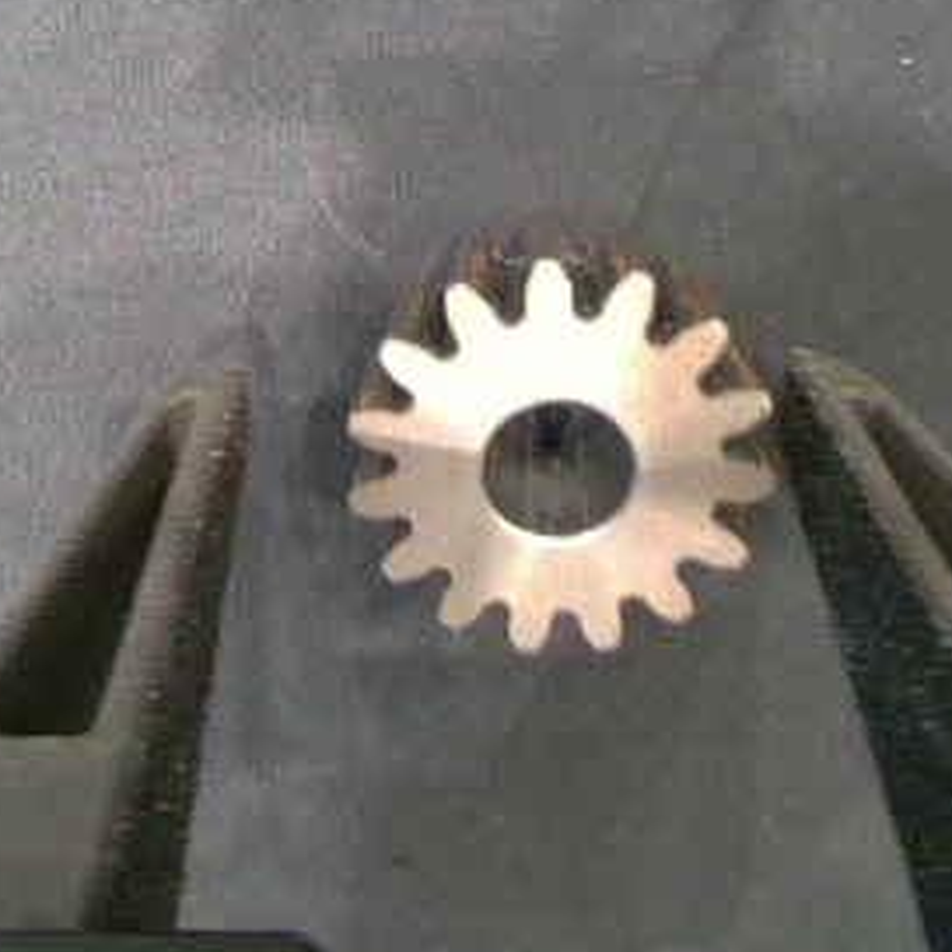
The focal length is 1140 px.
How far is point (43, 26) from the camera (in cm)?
12.3
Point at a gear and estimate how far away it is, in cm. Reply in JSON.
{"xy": [558, 484], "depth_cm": 12.4}
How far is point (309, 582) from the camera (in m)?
0.147
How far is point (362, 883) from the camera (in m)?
0.167
